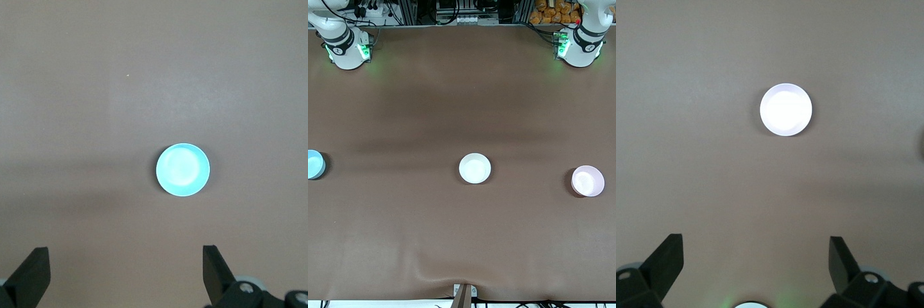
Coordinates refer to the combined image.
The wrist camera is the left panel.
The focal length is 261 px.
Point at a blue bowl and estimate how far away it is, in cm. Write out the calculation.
Position in the image: (183, 170)
Edges: (155, 170), (210, 170)
Span in the image = 210 − 155 = 55 px
True span ≈ 12.3 cm
Depth = focal length × true span / span in the image = 261 × 12.3 / 55 = 58.4 cm
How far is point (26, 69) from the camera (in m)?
0.596
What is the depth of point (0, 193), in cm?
62.8
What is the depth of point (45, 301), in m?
0.659
